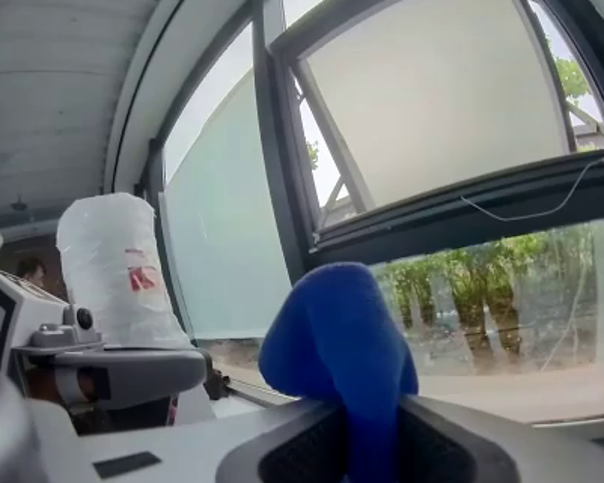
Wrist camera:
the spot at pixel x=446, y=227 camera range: 42 centimetres
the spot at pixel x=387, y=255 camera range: 53 centimetres
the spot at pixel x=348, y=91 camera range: 78 centimetres
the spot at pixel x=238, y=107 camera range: 109 centimetres
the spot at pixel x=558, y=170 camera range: 25 centimetres
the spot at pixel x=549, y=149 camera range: 40 centimetres
